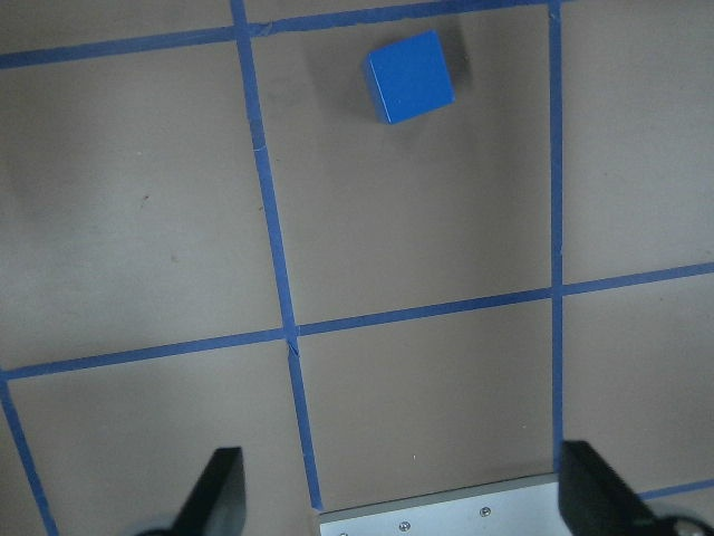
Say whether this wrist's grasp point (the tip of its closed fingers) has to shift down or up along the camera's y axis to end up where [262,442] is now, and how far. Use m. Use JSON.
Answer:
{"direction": "down", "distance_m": 0.104}

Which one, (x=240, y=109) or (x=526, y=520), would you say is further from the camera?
(x=526, y=520)

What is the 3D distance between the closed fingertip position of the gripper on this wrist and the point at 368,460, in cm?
35.4

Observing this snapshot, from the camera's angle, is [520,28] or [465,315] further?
[465,315]

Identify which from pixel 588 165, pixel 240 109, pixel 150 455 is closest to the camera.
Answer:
pixel 240 109

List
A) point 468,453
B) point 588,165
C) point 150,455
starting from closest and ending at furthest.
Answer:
1. point 588,165
2. point 150,455
3. point 468,453

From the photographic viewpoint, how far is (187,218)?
412mm

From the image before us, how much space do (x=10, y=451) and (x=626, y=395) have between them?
1.869 feet

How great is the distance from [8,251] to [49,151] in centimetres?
8.9

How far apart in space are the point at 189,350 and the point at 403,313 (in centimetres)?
18.7

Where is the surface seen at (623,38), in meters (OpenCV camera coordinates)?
(0.207, -0.180, 0.409)

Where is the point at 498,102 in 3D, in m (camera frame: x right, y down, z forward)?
(0.108, -0.130, 0.412)

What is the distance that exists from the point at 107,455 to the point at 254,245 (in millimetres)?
237

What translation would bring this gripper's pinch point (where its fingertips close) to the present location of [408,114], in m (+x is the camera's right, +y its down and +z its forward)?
(0.021, -0.165, 0.201)

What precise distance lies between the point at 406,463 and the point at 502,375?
0.125 meters

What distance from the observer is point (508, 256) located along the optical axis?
0.449 metres

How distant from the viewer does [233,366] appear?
45.0 cm

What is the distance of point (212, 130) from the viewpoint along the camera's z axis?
15.58 inches

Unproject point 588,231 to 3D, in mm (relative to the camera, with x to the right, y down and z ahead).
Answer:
(196, -29, 450)

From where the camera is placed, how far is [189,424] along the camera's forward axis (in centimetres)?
46.1

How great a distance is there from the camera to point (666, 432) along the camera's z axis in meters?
0.518

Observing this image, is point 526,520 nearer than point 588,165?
No

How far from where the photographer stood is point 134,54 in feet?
1.234

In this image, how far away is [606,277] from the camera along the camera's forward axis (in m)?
0.464

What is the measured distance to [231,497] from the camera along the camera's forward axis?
13.1 cm

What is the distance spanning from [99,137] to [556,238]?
0.379 meters

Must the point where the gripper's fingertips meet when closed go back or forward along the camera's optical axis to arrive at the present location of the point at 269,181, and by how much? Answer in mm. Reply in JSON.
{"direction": "forward", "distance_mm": 251}
